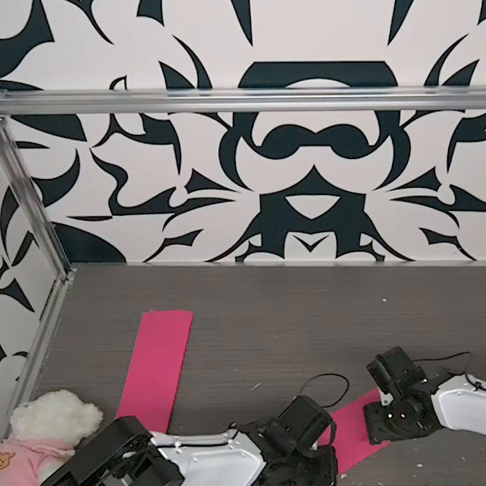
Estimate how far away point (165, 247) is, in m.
1.235
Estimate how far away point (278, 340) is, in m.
1.098
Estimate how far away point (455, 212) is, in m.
1.165
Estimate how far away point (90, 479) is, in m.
0.486
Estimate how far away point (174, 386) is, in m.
1.012
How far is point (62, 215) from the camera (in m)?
1.157
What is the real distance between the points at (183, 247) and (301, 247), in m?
0.276
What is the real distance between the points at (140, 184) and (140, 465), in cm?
74.4
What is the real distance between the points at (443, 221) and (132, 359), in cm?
74.1
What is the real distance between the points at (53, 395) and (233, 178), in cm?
55.3
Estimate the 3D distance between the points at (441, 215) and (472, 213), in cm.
6.8
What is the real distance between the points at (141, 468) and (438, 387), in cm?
38.9
